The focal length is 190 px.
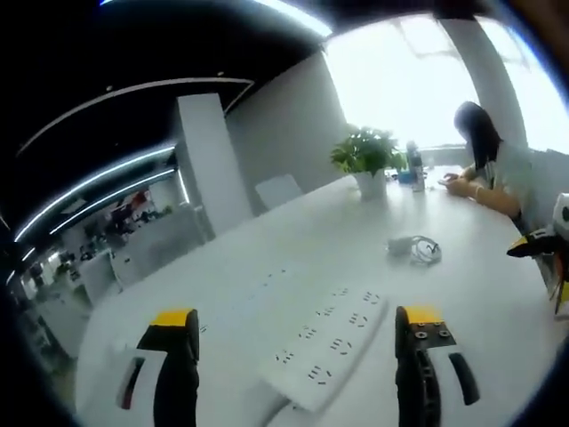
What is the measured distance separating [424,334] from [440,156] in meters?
2.12

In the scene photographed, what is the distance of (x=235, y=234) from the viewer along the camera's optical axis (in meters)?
0.86

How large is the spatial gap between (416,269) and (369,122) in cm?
200.0

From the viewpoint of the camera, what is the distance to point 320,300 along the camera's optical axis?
1.011 feet

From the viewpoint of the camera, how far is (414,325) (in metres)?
0.07

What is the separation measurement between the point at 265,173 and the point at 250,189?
62.1 centimetres

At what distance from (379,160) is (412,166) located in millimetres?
170

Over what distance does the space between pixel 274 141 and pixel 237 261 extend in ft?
8.56

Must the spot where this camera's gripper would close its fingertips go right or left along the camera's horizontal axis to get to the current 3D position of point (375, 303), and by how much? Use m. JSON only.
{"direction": "right", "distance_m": 0.118}

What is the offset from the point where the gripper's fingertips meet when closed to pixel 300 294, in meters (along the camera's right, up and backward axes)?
(0.015, -0.081, -0.215)

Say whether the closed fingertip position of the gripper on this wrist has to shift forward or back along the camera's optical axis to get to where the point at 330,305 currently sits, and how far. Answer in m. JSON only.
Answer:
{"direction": "forward", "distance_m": 0.129}

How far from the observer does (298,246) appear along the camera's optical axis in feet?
1.78

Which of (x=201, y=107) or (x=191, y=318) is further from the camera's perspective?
(x=201, y=107)

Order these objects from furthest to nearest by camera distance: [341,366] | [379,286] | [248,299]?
1. [248,299]
2. [379,286]
3. [341,366]

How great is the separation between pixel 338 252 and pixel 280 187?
1.04 metres

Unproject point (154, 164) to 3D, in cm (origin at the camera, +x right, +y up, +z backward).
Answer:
(-317.1, 137.3, -327.0)

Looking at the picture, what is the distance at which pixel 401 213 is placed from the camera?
0.55 meters

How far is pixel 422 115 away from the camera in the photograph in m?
1.35

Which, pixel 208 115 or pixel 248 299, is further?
pixel 208 115

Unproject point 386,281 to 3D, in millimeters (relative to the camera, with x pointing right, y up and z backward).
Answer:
(166, -102, -296)

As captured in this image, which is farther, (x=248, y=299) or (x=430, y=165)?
(x=430, y=165)

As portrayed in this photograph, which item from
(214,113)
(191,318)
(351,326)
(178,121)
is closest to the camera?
(191,318)

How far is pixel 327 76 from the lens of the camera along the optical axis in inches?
68.26

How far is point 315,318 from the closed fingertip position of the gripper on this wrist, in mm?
145

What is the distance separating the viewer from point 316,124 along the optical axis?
217.2 centimetres

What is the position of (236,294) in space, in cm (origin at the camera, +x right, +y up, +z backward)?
(-12.6, -15.6, -38.9)

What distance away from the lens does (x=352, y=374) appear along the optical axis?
0.16m
